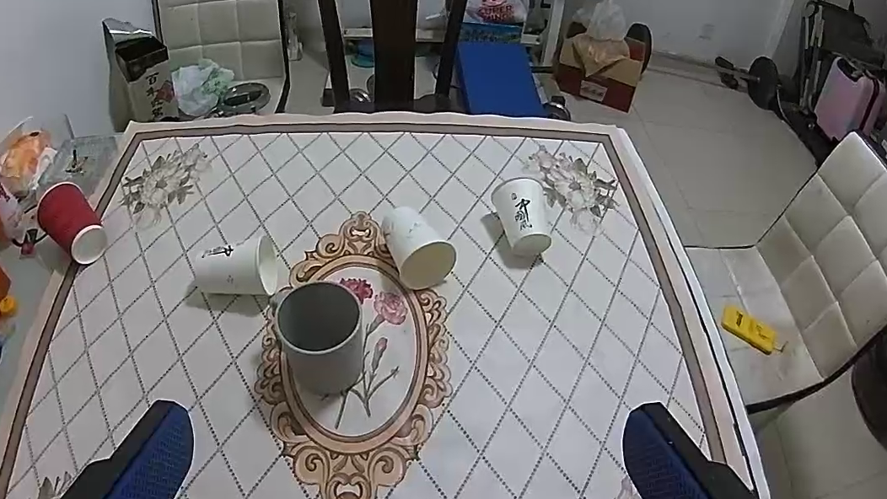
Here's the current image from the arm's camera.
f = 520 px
### After the mug at column 319, row 329 and the red cup at column 66, row 215 trade places, the red cup at column 66, row 215 ends up on which side of where it started in the image, right or left?
right

### With pixel x growing to the right, is the x of the red cup at column 66, row 215 minus the x of the mug at column 319, row 329 negative or positive?
negative

### In pixel coordinates with the origin at the top-left and y increasing downward, which has the smaller y value: the white paper cup at column 421, row 253 or the mug at column 319, row 329?
the white paper cup

